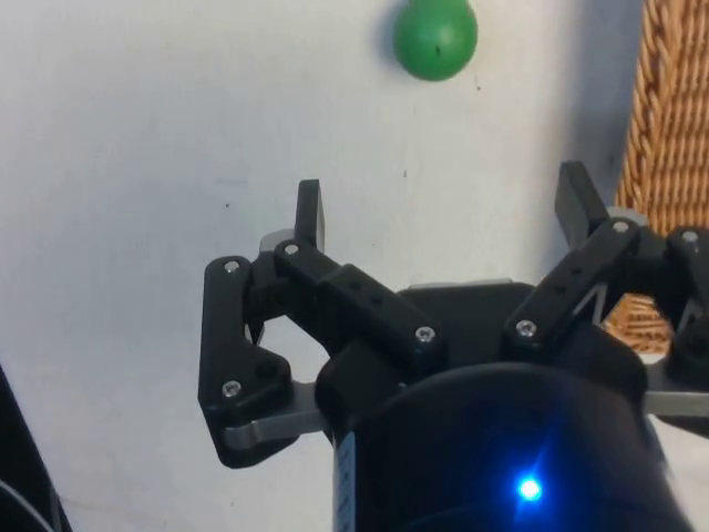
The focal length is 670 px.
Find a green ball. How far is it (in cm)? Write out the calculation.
Pixel: (434, 30)
Edge pixels: (393, 40), (476, 40)
Size in the image = 476 - 393 = 83 px
True size ≈ 4.1 cm
Distance = focal length · true size / size in the image = 670 · 4.1 / 83 = 33.1 cm
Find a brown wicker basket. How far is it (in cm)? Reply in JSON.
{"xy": [666, 166], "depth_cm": 40.6}
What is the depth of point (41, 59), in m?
0.372
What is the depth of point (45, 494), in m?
0.625
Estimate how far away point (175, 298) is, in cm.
47.7
